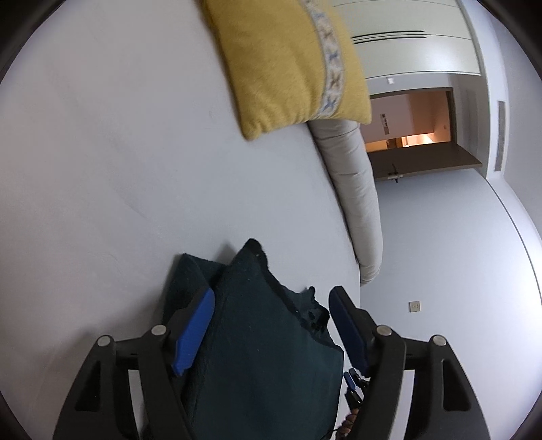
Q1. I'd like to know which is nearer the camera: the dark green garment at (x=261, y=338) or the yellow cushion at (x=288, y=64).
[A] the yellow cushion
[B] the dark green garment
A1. [B] the dark green garment

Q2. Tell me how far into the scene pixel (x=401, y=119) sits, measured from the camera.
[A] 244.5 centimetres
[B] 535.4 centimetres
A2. [A] 244.5 centimetres

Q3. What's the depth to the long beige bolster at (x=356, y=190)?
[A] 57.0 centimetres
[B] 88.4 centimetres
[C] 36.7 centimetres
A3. [A] 57.0 centimetres

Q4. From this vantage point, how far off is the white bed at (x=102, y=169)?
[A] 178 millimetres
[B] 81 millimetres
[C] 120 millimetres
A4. [B] 81 millimetres

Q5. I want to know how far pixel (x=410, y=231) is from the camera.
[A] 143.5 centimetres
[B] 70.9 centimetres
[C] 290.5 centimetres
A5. [A] 143.5 centimetres

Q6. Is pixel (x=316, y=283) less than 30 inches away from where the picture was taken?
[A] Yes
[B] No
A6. [A] Yes

